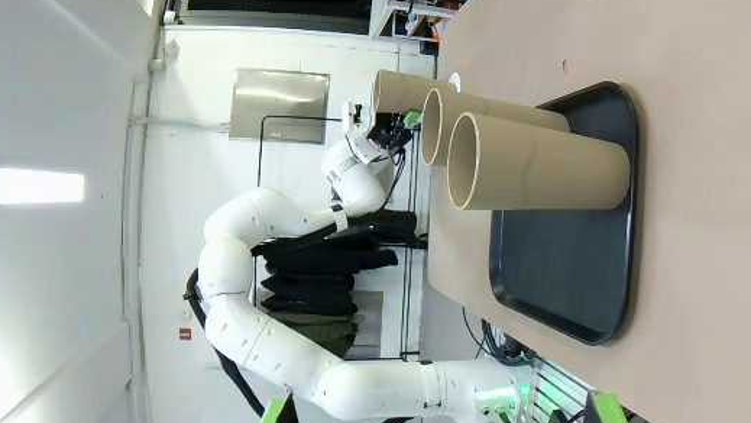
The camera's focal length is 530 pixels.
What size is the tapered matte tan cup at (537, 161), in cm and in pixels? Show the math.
True size ≈ 17.1 cm
Opposite edges: (449, 161), (628, 161)
Size in pixels = 628 - 449 = 179 px
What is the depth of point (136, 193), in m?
3.63
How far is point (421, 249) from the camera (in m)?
4.32
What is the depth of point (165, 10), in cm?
348.2
